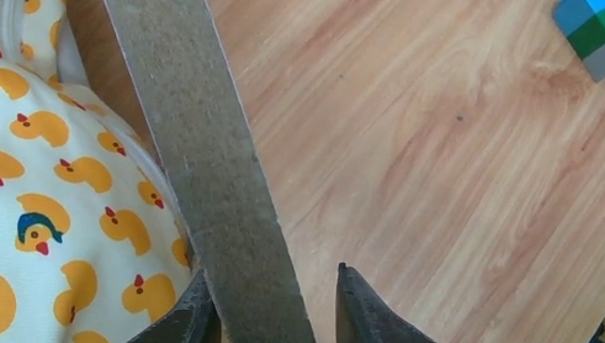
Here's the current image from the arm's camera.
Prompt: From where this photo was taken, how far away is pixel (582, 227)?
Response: 35 cm

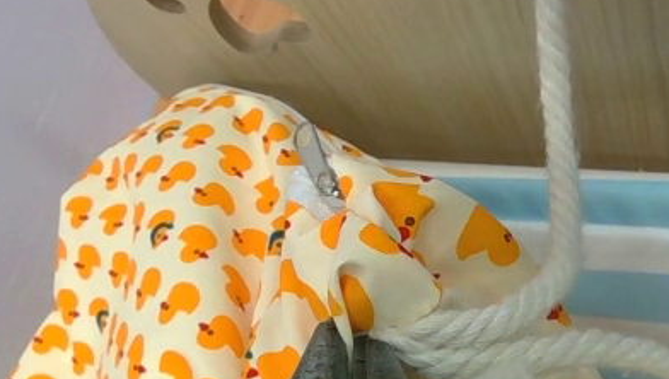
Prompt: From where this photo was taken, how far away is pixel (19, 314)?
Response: 54 cm

